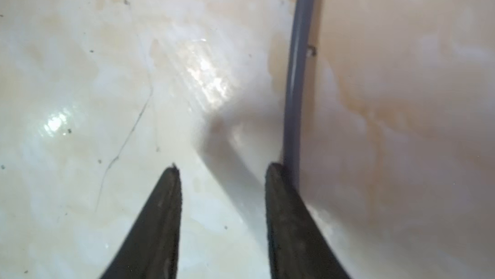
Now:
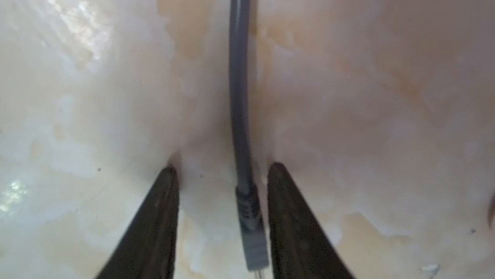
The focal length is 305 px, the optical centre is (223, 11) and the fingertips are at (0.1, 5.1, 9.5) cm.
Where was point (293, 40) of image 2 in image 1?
[406, 124]
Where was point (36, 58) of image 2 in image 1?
[185, 120]
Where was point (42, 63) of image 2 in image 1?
[188, 125]
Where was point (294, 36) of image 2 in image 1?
[406, 120]
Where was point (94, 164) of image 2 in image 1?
[222, 221]
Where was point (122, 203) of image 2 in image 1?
[243, 267]
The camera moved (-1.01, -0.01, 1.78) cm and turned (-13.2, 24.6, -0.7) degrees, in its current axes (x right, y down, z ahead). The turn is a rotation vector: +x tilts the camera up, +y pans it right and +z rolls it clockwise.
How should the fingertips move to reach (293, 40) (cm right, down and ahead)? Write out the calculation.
Match in image 1: (406, 124)
Lens distortion: small
Without the rotation = (406, 124) rotated by (13.2, -24.6, 0.7) degrees = (251, 40)
Disparity in x = 251 − 293 = -42 px
Pixels from centre = 251 − 223 = 28 px
Depth = (focal length × move right − pixels from centre × move ahead) / disparity = (305 × (-1.01) − 28 × 1.78) / (-42) = (-308.05 − 49.84) / (-42) = -357.89 / (-42) = 8.5 cm
Right of the camera = (x − centre x) × depth / focal length = (293 − 223) × 8.5 / 305 = 2.0 cm
Down from the camera = (y − centre y) × depth / focal length = (40 − 11) × 8.5 / 305 = 0.8 cm
Offset = (right, down, depth) − fingertips = (2.0, 0.8, 8.5) − (0.1, 5.1, 9.5) = (1.9, -4.3, -1.0) cm
Between the fingers? no
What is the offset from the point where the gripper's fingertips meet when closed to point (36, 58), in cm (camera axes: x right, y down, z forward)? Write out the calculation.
Match in image 1: (185, 120)
Lens distortion: small
Without the rotation = (185, 120) rotated by (13.2, -24.6, 0.7) degrees = (40, 54)
Disparity in x = 40 − 36 = 4 px, too small to triangulate
Depth ≈ 7.9 cm
Right of the camera = (x − centre x) × depth / focal length = (36 − 223) × 7.9 / 305 = -4.8 cm
Down from the camera = (y − centre y) × depth / focal length = (58 − 11) × 7.9 / 305 = 1.2 cm
Offset = (right, down, depth) − fingertips = (-4.8, 1.2, 7.9) − (0.1, 5.1, 9.5) = (-4.9, -3.9, -1.6) cm
Between the fingers? no
